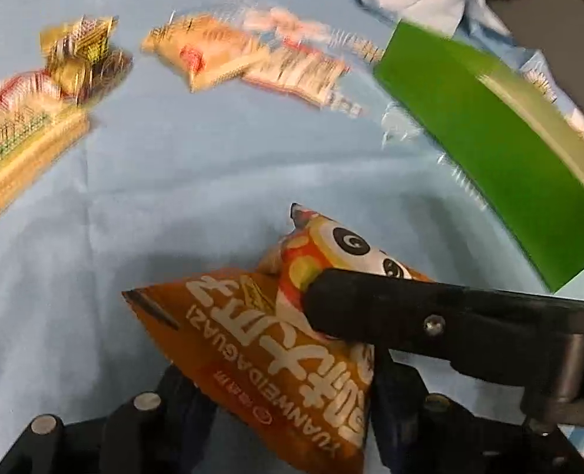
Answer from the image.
Please give distance of the green box at column 502, row 153 from the red-and-white wrapper at column 7, row 94. Give it in m. Answer in JSON.
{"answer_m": 0.359}
How far into the scene is the orange snack bag at column 272, row 359, counting from the camera in m? Answer in JSON.
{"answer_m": 0.084}
depth of the long cream-and-yellow wafer pack at column 7, row 164
Give it in m. Answer in JSON.
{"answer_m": 0.148}
